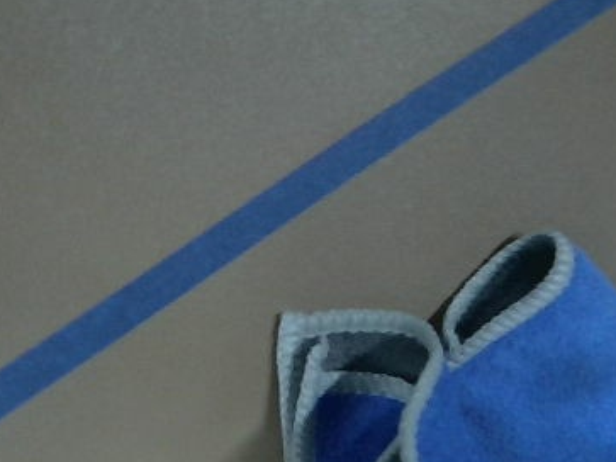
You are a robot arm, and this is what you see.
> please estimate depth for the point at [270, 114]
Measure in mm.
Roughly 192 millimetres.
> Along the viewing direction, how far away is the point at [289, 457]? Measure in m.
Roughly 0.199 metres.
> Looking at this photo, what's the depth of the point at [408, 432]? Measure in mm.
Roughly 172 millimetres.
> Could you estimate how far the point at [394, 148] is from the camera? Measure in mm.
Roughly 204 millimetres.
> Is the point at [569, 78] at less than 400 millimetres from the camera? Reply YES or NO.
YES.
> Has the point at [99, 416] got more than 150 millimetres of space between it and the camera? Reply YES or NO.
YES.
